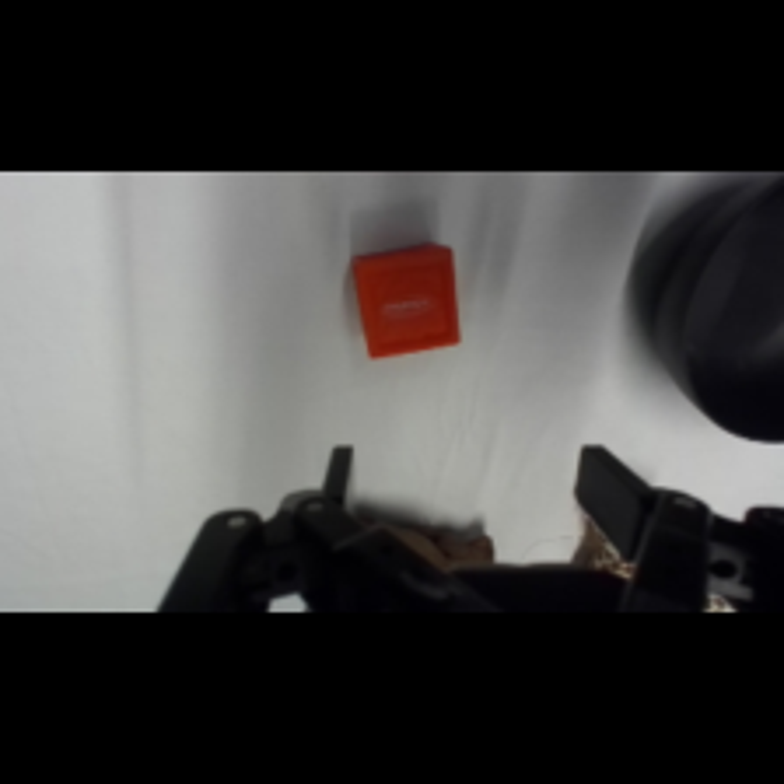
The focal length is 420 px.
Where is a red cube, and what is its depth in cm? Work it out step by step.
Position in the image: (404, 299)
Edges: (399, 248), (417, 348)
Span in pixels = √((417 − 399)² + (348 − 248)²) = 102 px
Physical span ≈ 5.6 cm
Distance = focal length × physical span ÷ span in pixels = 420 × 5.6 ÷ 102 = 23.1 cm
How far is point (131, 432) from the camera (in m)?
0.305
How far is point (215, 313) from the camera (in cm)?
27.9
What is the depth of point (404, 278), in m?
0.231
